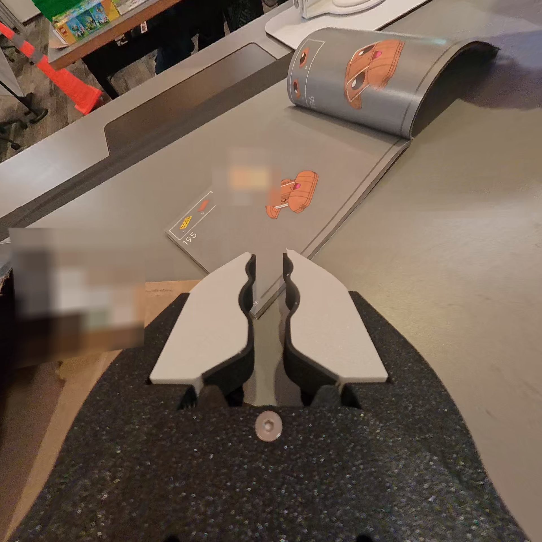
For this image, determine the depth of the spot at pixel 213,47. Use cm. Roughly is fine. ~36cm
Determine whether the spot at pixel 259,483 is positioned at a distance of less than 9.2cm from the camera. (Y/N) Y
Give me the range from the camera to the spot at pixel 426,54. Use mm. ~157mm
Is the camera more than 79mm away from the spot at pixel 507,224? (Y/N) Y
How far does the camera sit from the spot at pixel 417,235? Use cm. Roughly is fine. ~16cm
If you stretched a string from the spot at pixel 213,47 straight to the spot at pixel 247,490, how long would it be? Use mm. ~516mm
